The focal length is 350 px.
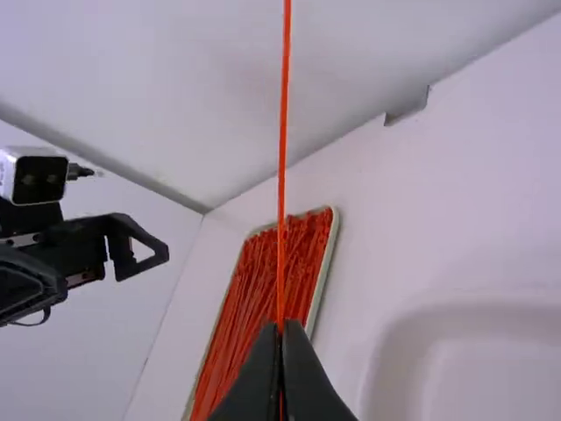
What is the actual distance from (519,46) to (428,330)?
277 mm

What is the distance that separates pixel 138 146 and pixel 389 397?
2.551ft

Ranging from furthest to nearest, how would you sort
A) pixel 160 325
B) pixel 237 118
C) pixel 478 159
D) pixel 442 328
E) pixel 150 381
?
pixel 160 325, pixel 150 381, pixel 237 118, pixel 478 159, pixel 442 328

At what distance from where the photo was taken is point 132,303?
88.9 cm

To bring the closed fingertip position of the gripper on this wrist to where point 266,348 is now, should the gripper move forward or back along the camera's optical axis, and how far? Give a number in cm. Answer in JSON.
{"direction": "back", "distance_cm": 2.0}

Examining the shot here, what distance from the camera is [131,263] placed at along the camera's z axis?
1.082 ft

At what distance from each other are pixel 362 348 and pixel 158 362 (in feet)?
2.083

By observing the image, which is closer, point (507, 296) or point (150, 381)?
point (507, 296)

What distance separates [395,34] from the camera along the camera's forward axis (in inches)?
14.96

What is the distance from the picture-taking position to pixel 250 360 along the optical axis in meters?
0.070

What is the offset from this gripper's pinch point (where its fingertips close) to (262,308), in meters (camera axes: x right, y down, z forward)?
(-0.026, 0.089, 0.359)

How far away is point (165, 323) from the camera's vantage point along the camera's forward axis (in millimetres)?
885

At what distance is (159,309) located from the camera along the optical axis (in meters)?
0.920

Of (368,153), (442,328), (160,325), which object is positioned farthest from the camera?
(160,325)

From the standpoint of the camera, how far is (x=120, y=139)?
0.823m

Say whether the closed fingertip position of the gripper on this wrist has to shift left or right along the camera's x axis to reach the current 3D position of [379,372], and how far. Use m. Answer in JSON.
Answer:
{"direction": "right", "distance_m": 0.070}

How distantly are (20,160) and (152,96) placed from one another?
409mm

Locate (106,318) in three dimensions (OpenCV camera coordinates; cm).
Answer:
(-43.7, 26.0, 85.2)

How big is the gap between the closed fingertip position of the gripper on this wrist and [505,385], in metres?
0.186

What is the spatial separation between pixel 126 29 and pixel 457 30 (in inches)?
17.47

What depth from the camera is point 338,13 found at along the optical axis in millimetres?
379

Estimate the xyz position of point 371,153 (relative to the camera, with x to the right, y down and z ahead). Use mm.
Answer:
(116, -80, 446)

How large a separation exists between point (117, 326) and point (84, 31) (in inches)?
26.22

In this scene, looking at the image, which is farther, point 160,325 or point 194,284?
point 160,325

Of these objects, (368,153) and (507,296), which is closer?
(507,296)

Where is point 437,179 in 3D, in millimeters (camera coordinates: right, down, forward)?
(150, -34, 329)

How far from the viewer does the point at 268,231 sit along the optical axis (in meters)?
0.574
